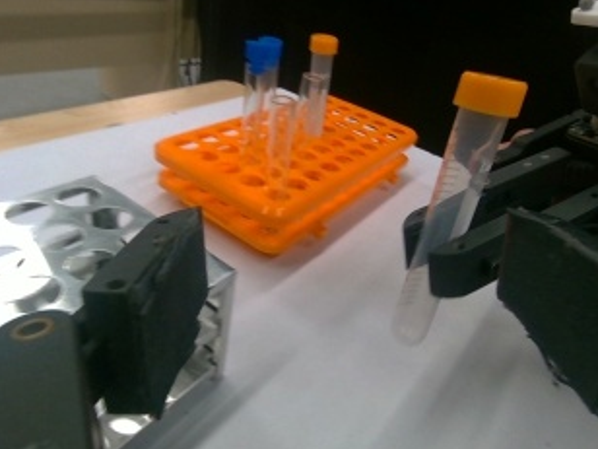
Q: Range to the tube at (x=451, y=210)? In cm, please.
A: 15
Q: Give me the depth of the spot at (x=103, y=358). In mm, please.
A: 71
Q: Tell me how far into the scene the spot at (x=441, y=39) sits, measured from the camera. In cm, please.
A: 103
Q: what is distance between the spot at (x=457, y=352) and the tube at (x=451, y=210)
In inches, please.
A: 6
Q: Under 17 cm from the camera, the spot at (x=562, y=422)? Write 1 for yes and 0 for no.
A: 0
